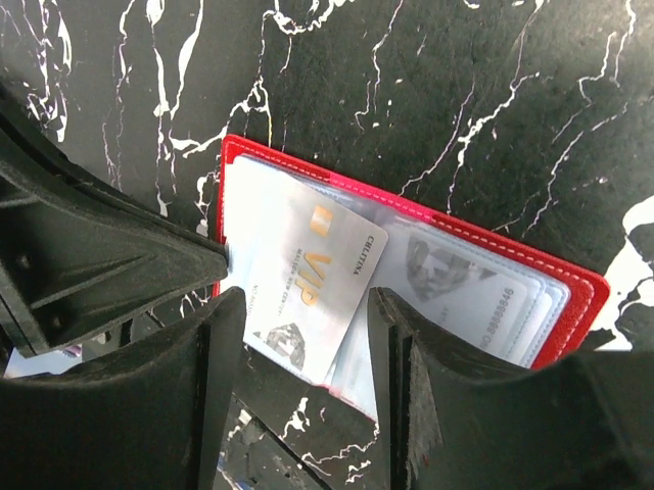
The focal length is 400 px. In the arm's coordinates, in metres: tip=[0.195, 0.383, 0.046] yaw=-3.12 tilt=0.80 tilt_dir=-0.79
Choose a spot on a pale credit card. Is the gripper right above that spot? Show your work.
Pale credit card: pixel (317, 254)
Where the gripper would land: (334, 277)
Offset right in the picture ~ -0.008 m
Offset up in the picture ~ 0.008 m
Picture right, in the arm's axes = (cos(yaw), sin(yaw)) = (cos(-3.12), sin(-3.12)) = (-1.000, -0.022)
Picture up, in the arm's axes = (-sin(yaw), cos(yaw)) = (0.022, -1.000)
Move = offset right * picture right + offset up * picture up = -0.008 * (-1.000, -0.022) + 0.008 * (0.022, -1.000) = (0.008, -0.008) m
Goal = tip + move = (0.195, 0.383) + (0.008, -0.008) = (0.203, 0.375) m
Length of the move = sqrt(0.008**2 + (-0.008)**2) = 0.011 m
Lined up (within 0.02 m)? 0.011 < 0.02, so yes
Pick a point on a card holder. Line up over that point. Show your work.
Card holder: pixel (568, 293)
Where the gripper would land: (334, 277)
Offset right in the picture ~ 0.082 m
Offset up in the picture ~ 0.012 m (as if seen from straight overhead; perspective puts the point's pixel below the landing spot)
Picture right, in the arm's axes = (cos(yaw), sin(yaw)) = (cos(-3.12), sin(-3.12)) = (-1.000, -0.022)
Picture up, in the arm's axes = (-sin(yaw), cos(yaw)) = (0.022, -1.000)
Move = offset right * picture right + offset up * picture up = 0.082 * (-1.000, -0.022) + 0.012 * (0.022, -1.000) = (-0.082, -0.014) m
Goal = tip + move = (0.195, 0.383) + (-0.082, -0.014) = (0.113, 0.369) m
Length of the move = sqrt((-0.082)**2 + (-0.014)**2) = 0.083 m
Lined up already (within 0.02 m)? 0.083 >= 0.02, so no
